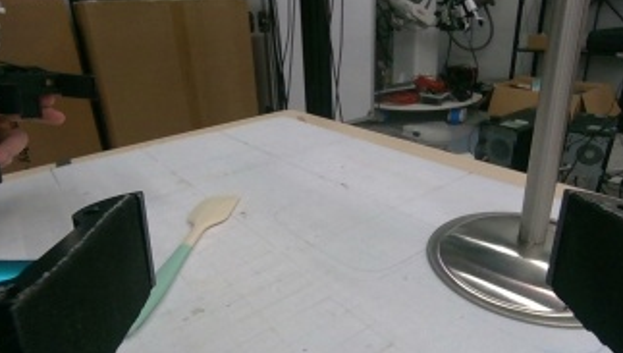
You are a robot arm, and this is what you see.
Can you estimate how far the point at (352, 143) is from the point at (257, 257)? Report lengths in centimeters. Roughly 30.6 cm.
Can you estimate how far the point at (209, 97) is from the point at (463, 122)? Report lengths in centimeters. Roughly 185.8 cm.
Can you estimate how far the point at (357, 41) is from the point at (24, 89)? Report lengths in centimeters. Roughly 254.3 cm.
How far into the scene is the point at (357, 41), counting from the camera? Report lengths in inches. Roughly 107.3 in.
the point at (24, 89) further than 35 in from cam No.
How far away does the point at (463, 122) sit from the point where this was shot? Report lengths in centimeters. Roughly 303.8 cm.
